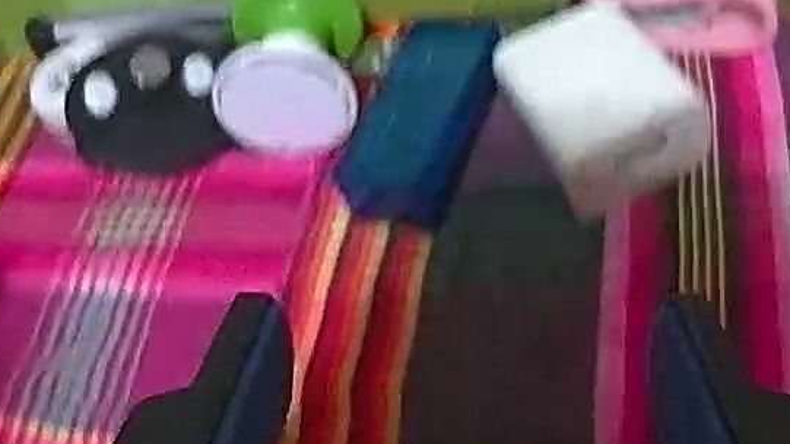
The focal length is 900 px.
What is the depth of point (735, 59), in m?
0.203
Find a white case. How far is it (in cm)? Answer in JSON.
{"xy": [602, 104], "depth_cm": 17.7}
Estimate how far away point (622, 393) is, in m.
0.153
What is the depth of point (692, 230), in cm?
17.4
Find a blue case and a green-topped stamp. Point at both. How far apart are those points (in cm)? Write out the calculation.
Blue case: at (422, 119), depth: about 19.4 cm
Green-topped stamp: at (288, 60), depth: about 19.4 cm
Difference across the image: about 3.2 cm
Depth difference = 19.4 - 19.4 = 0.0 cm
Distance = sqrt(difference across the image^2 + depth difference^2) = sqrt(3.2^2 + 0.0^2) = 3.2 cm
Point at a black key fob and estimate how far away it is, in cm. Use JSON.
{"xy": [145, 111], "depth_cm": 21.2}
